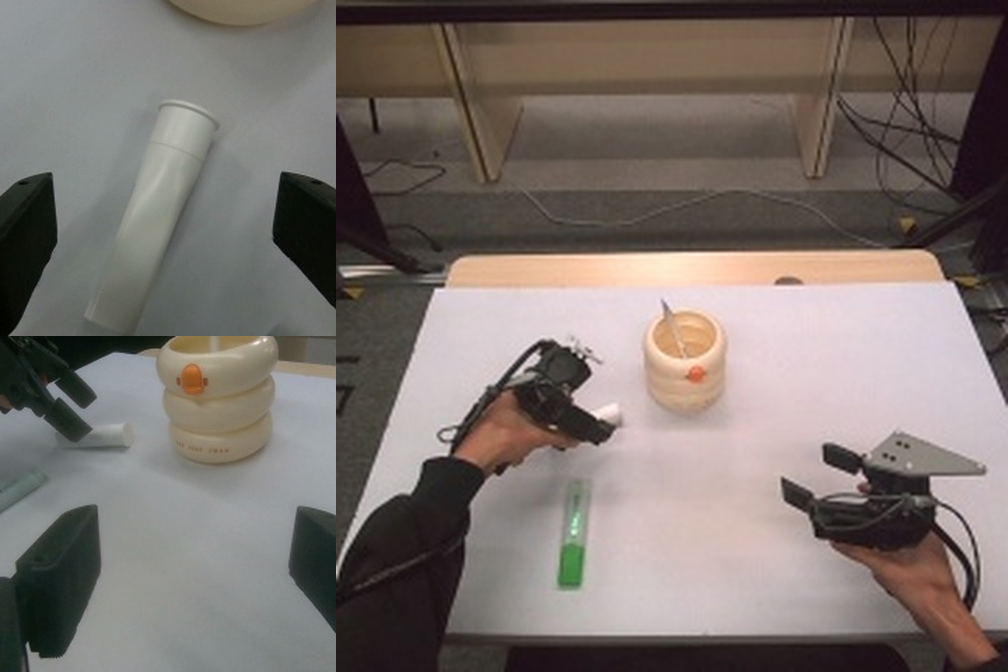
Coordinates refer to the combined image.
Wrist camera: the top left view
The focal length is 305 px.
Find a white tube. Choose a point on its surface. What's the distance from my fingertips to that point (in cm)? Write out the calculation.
Where the fingertips would meet: at (167, 188), depth ≈ 11.4 cm
White tube: at (153, 210), depth ≈ 11.5 cm
Forward = object depth − fingertip depth = 11.5 − 11.4 = 0.1 cm
Right of the fingertips ≈ -0.5 cm
Down from the fingertips ≈ 0.9 cm
Straight-line distance = √(forward² + right² + down²) = √(0.1² + (-0.5)² + 0.9²) = 1.0 cm
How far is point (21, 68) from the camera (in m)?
0.15
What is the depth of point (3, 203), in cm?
7.7
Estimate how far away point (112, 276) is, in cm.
11.2
